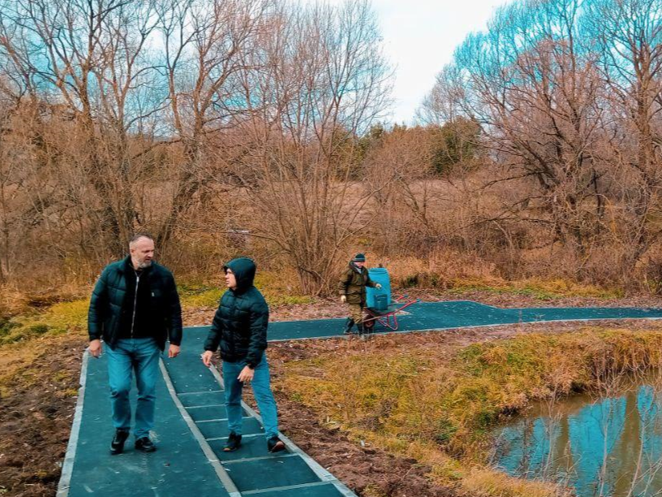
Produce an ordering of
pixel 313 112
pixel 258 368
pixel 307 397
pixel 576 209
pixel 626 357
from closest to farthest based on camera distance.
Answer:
1. pixel 258 368
2. pixel 307 397
3. pixel 626 357
4. pixel 313 112
5. pixel 576 209

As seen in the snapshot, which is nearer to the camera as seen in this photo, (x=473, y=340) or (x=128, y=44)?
(x=473, y=340)

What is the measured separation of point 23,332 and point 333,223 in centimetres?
795

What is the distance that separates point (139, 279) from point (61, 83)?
16230 millimetres

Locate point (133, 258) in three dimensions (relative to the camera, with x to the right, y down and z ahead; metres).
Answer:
(-1.71, 0.09, 5.61)

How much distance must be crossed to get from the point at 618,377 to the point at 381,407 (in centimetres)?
327

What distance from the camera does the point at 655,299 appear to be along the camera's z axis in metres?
19.8

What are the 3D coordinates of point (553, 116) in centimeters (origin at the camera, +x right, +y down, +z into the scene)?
(796, -471, 2282)

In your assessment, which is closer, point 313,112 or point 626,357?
point 626,357

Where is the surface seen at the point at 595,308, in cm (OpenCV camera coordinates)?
(739, 166, 1765)

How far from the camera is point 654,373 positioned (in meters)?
12.6

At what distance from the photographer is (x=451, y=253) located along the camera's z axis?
2361 centimetres

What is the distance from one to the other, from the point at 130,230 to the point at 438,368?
37.8ft

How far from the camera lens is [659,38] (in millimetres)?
21934

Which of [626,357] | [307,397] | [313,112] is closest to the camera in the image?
[307,397]

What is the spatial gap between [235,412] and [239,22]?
54.0ft

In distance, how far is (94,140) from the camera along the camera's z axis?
18.7 meters

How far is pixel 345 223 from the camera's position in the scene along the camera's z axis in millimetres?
17488

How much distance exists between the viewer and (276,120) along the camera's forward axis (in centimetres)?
1703

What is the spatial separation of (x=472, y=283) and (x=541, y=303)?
11.2 ft

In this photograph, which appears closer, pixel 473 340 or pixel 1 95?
pixel 473 340

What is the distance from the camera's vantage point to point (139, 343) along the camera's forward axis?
5691 mm

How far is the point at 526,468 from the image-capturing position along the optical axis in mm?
7839
